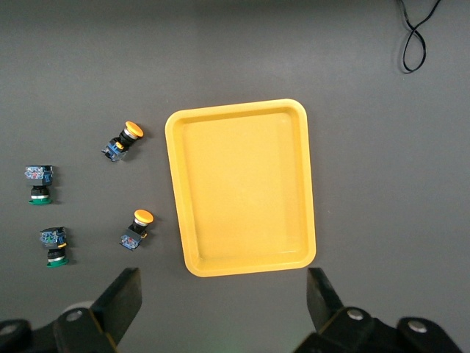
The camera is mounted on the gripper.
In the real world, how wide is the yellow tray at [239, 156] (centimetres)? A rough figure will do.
26 cm.
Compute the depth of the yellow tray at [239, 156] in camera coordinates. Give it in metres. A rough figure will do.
0.56 m.
